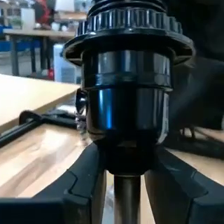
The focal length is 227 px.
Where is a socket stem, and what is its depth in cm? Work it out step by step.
Pixel: (127, 198)
Edges: (114, 205), (139, 205)
Span in the image = 139 - 114 = 25 px
Physical span ≈ 1.1 cm
Distance = focal length × physical span / span in the image = 227 × 1.1 / 25 = 10.0 cm
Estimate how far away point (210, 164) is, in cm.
52.4
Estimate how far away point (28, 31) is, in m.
2.717
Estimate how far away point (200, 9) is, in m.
0.180
